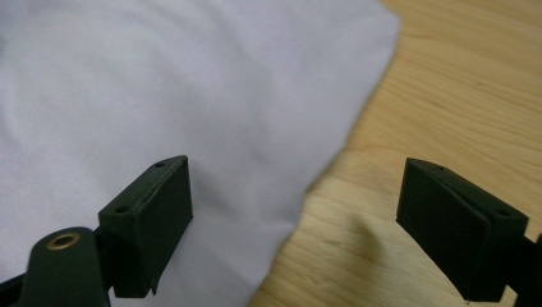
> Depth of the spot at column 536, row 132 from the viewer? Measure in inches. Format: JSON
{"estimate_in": 5.6}
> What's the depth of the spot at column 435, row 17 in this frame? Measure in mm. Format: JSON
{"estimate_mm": 189}
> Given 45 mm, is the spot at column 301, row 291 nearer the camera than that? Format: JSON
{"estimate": false}
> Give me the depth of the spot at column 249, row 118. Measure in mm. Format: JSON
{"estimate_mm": 137}
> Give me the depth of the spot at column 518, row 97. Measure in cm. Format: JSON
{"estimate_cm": 15.4}
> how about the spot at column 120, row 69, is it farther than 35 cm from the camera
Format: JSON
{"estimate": false}
